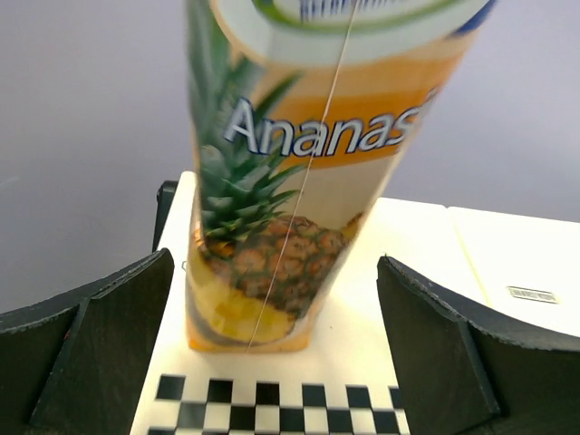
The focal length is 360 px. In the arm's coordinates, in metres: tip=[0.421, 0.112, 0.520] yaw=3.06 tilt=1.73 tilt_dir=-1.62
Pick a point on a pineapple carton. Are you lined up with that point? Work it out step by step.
Pineapple carton: pixel (282, 181)
Spot straight below the gripper: (253, 345)
Gap right in the picture ~ -0.007 m (measured in the arm's xy plane; from this camera angle, the point appears right of the landing spot)
Gap up in the picture ~ -0.024 m (measured in the arm's xy plane; from this camera angle, the point appears above the landing spot)
Picture right, in the arm's axes = (cos(yaw), sin(yaw)) = (cos(3.06), sin(3.06)) = (-0.997, 0.082)
Picture up, in the arm's axes = (-sin(yaw), cos(yaw)) = (-0.082, -0.997)
Move = gap right * picture right + gap up * picture up = -0.007 * (-0.997, 0.082) + (-0.024) * (-0.082, -0.997) = (0.009, 0.023) m
New position = tip + move = (0.421, 0.112) + (0.009, 0.023) = (0.430, 0.135) m
Length of the move = sqrt(0.009**2 + 0.023**2) = 0.025 m
Lined up (within 0.02 m)? 0.025 >= 0.02, so no
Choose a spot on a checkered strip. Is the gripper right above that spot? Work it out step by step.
Checkered strip: pixel (273, 399)
Spot straight below the gripper: (253, 345)
Gap right in the picture ~ 0.013 m
Gap up in the picture ~ -0.026 m
Picture right, in the arm's axes = (cos(yaw), sin(yaw)) = (cos(3.06), sin(3.06)) = (-0.997, 0.082)
Picture up, in the arm's axes = (-sin(yaw), cos(yaw)) = (-0.082, -0.997)
Move = gap right * picture right + gap up * picture up = 0.013 * (-0.997, 0.082) + (-0.026) * (-0.082, -0.997) = (-0.011, 0.027) m
New position = tip + move = (0.421, 0.112) + (-0.011, 0.027) = (0.410, 0.139) m
Length of the move = sqrt((-0.011)**2 + 0.027**2) = 0.029 m
Lined up (within 0.02 m)? 0.029 >= 0.02, so no
